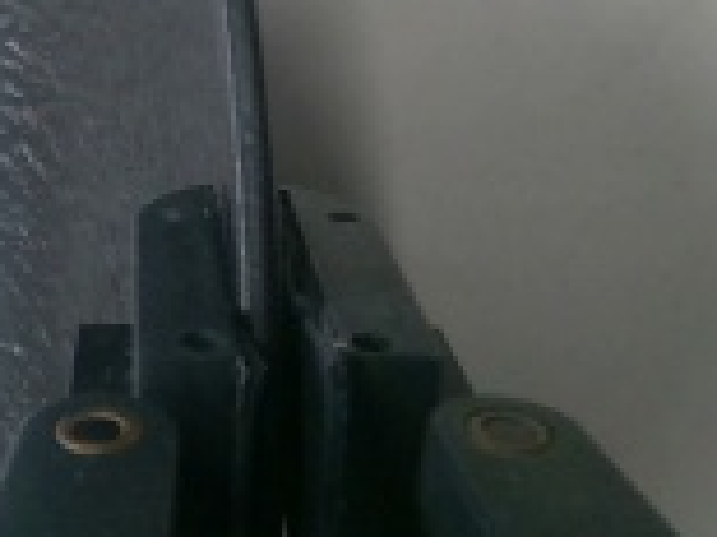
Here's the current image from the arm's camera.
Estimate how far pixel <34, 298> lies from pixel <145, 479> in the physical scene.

~14 centimeters

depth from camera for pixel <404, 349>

~8 centimeters

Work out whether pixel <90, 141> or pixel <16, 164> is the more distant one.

Pixel <16, 164>

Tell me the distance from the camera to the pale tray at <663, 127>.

~16 centimeters

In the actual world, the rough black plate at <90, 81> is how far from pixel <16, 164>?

~4 centimeters

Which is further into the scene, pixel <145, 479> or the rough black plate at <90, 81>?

The rough black plate at <90, 81>

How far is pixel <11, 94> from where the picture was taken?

~20 centimeters

